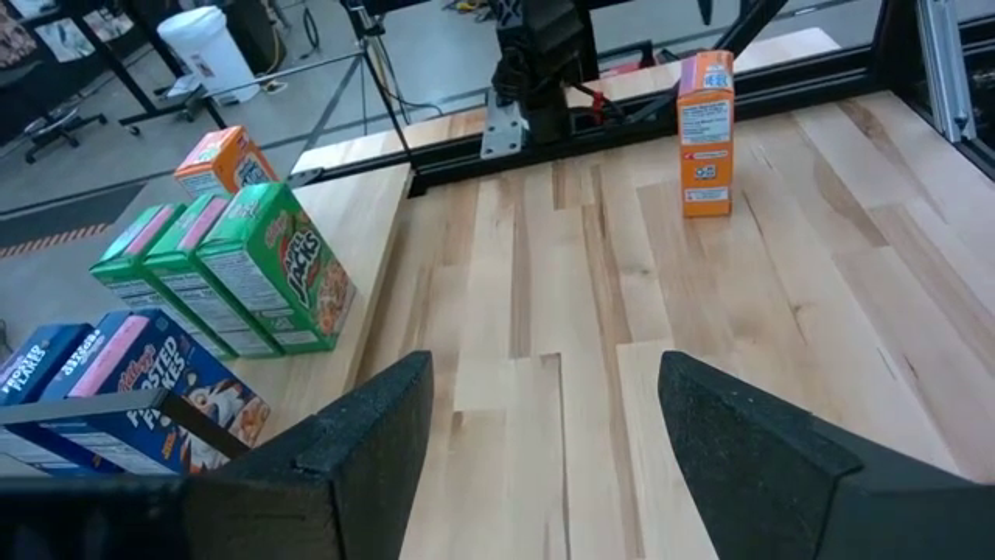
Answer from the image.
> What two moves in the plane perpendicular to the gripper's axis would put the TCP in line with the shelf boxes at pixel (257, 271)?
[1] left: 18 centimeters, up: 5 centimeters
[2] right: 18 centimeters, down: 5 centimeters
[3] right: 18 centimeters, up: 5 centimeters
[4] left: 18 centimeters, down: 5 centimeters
4
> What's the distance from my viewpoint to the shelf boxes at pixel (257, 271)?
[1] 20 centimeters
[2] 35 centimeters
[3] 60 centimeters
2
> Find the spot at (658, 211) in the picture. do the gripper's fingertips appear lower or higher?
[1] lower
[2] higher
1
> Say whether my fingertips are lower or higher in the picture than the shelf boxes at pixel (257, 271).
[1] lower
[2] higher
1
